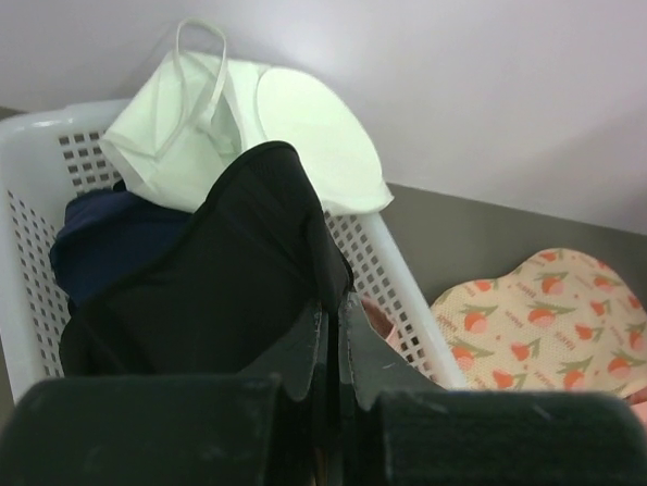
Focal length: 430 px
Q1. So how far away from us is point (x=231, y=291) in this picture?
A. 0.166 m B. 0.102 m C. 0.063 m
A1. A

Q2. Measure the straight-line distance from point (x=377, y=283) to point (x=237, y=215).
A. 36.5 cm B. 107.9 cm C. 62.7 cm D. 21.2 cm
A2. D

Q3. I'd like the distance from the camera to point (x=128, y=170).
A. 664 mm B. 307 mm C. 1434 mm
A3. B

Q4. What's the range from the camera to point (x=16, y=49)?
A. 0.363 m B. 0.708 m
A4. A

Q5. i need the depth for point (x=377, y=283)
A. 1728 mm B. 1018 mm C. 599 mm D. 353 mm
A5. D

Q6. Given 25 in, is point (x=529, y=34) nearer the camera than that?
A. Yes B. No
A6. A

